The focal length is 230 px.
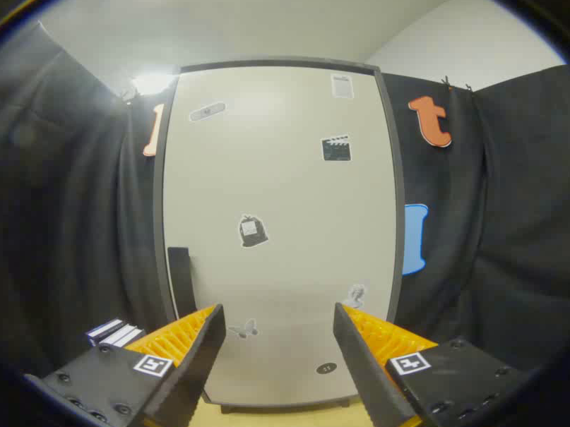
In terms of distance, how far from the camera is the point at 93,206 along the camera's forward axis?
2.243ft

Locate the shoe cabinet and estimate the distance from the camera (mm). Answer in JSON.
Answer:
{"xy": [280, 233], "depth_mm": 316}

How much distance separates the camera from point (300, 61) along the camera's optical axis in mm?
323

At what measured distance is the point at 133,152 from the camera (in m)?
0.850

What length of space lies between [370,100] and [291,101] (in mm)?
135

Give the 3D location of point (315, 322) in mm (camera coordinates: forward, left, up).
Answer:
(318, -47, -193)

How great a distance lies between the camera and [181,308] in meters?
0.279

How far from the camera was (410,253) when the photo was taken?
78.4cm

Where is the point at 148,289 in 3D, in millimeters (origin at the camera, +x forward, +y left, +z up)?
(774, 552, -353)

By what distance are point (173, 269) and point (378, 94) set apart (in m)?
0.454

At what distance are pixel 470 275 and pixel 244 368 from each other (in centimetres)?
101.5

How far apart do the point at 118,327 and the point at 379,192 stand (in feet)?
2.400

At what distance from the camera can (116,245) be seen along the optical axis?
0.775m

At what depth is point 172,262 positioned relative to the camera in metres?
0.278

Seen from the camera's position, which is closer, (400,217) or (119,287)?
(400,217)

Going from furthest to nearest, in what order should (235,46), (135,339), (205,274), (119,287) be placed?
(235,46), (119,287), (135,339), (205,274)

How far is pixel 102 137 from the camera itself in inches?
28.40
